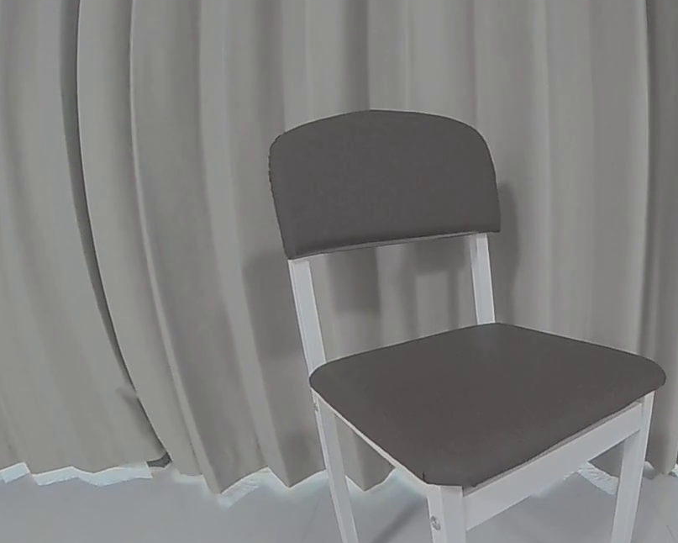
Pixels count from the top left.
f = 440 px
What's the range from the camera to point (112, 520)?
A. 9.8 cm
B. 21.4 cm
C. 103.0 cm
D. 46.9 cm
C. 103.0 cm
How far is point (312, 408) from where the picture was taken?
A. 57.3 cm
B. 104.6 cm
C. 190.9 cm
B. 104.6 cm
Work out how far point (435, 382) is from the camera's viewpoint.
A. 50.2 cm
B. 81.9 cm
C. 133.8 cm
A. 50.2 cm
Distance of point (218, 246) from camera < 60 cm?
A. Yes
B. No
B. No
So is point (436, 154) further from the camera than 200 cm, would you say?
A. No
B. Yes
A. No
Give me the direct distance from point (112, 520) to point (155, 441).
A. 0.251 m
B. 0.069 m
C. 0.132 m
A. 0.251 m
